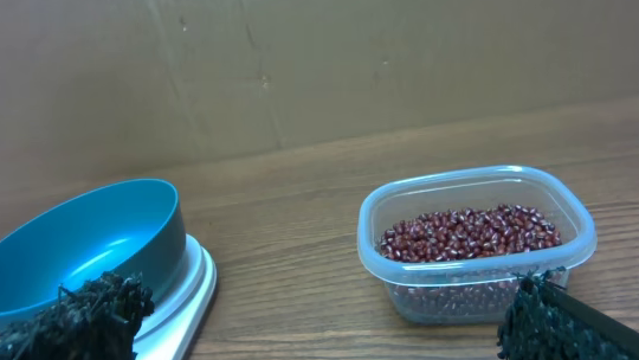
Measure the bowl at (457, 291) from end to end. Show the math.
Actual size ~ 15.0 cm
Edges: (361, 260), (594, 231)
Apparent size = sqrt((594 - 361)**2 + (260 - 231)**2) = 235 px
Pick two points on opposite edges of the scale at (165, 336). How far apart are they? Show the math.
Actual size ~ 3.7 cm
Edges: (158, 303), (198, 323)
Apparent size = sqrt((198 - 158)**2 + (323 - 303)**2) = 45 px
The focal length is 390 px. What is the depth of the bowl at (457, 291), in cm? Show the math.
Distance = focal length * actual size / apparent size = 390 * 15.0 / 235 = 24.9 cm
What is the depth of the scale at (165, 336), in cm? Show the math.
Distance = focal length * actual size / apparent size = 390 * 3.7 / 45 = 32.1 cm
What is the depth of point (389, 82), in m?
0.590
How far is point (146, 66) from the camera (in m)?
0.610
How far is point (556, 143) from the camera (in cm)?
48.1
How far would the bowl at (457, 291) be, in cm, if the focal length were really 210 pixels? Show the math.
Distance = focal length * actual size / apparent size = 210 * 15.0 / 235 = 13.4 cm
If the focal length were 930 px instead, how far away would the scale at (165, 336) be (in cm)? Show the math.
Distance = focal length * actual size / apparent size = 930 * 3.7 / 45 = 76.5 cm
